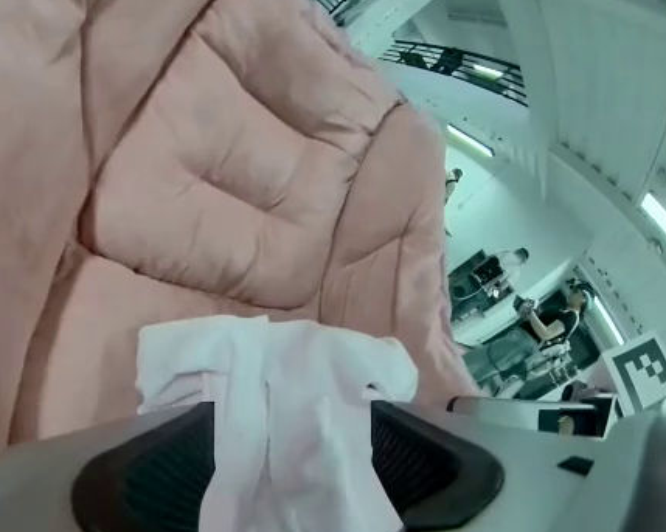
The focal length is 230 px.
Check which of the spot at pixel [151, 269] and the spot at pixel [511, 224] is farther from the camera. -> the spot at pixel [511, 224]
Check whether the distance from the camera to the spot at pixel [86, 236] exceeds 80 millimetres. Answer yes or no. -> yes
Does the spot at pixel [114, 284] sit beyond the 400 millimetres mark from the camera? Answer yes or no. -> no
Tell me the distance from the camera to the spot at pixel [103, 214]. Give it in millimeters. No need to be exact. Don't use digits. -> one hundred sixty-eight millimetres
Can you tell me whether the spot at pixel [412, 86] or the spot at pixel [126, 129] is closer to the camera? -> the spot at pixel [126, 129]
